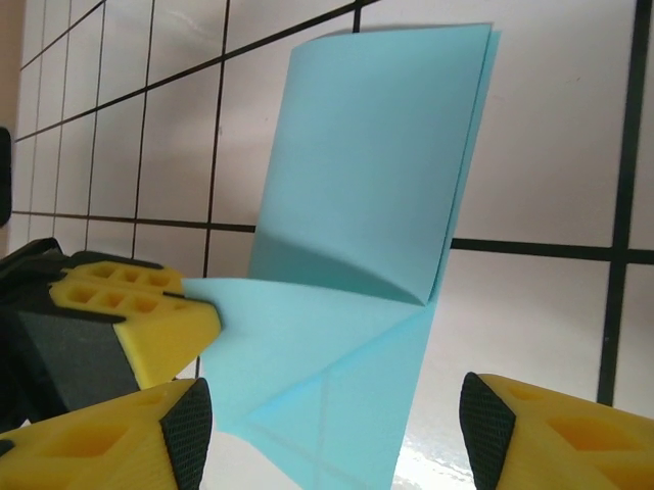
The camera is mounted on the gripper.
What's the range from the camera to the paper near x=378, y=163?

Roughly 16.2 cm.

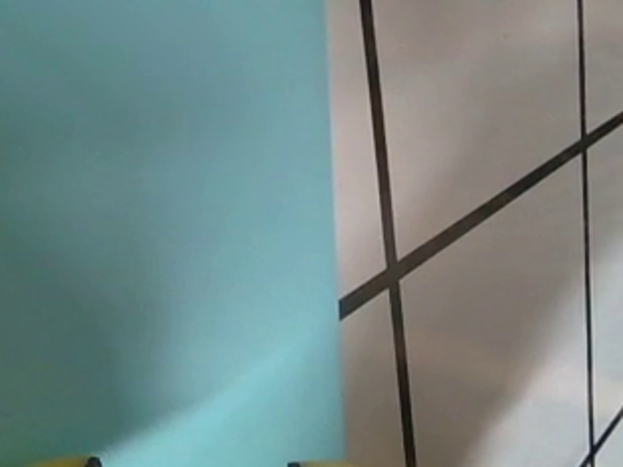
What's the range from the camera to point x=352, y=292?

Roughly 14.8 cm.

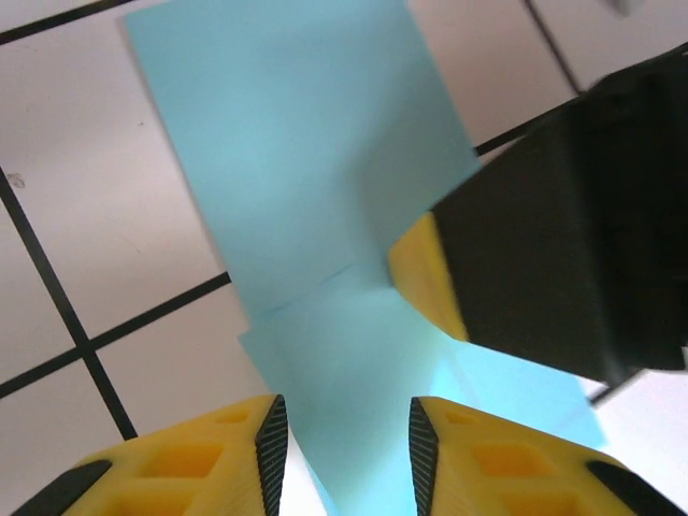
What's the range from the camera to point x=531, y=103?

Roughly 16.3 cm.

